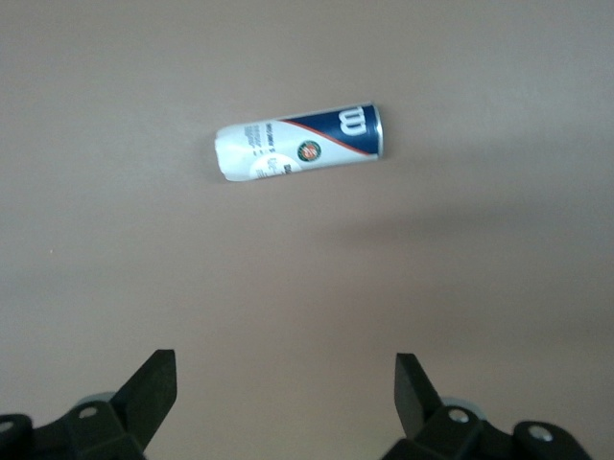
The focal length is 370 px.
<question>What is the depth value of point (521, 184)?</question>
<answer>approx. 55.3cm</answer>
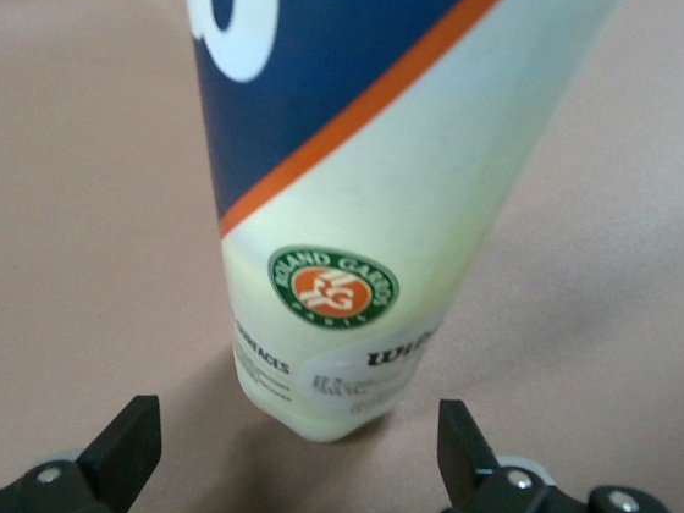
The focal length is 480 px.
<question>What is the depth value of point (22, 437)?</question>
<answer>approx. 18.5cm</answer>
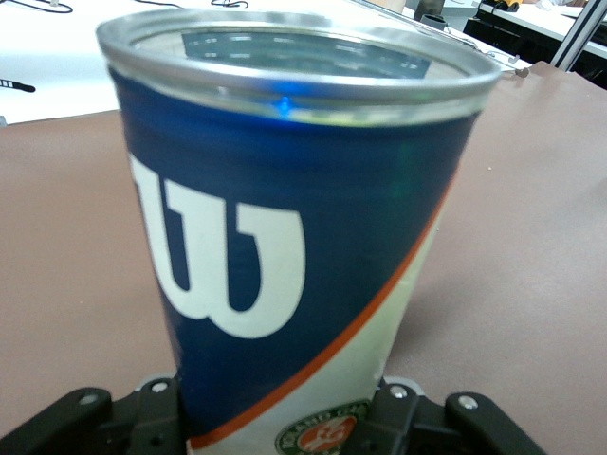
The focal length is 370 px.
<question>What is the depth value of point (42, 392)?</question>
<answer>approx. 20.7cm</answer>
